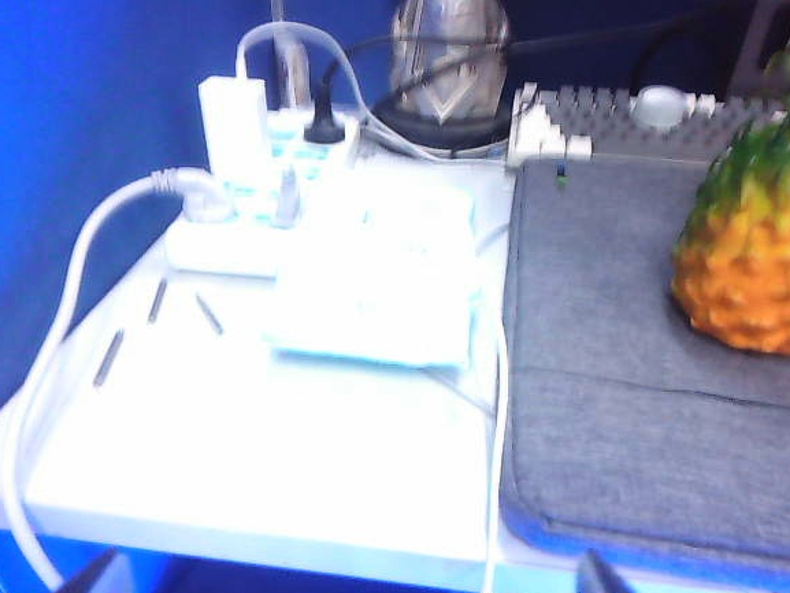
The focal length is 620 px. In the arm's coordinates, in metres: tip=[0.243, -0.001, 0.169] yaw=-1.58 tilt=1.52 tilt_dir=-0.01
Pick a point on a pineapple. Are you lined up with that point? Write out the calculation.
Pineapple: pixel (756, 248)
Spot straight below the gripper: below the image
Offset right in the image ≈ 0.187 m
Offset up in the image ≈ 0.233 m
Image right, in the arm's axes = (cos(yaw), sin(yaw)) = (cos(-1.58), sin(-1.58)) = (-0.009, -1.000)
Image up, in the arm's axes = (-sin(yaw), cos(yaw)) = (1.000, -0.009)
Move = offset right × image right + offset up × image up = 0.187 × (-0.009, -1.000) + 0.233 × (1.000, -0.009) = (0.231, -0.189) m
New position = tip + move = (0.243, -0.001) + (0.231, -0.189) = (0.474, -0.190) m
Length of the move = √(0.231² + (-0.189)²) = 0.298 m
Lined up (within 0.02 m)? 0.298 ≥ 0.02, so no
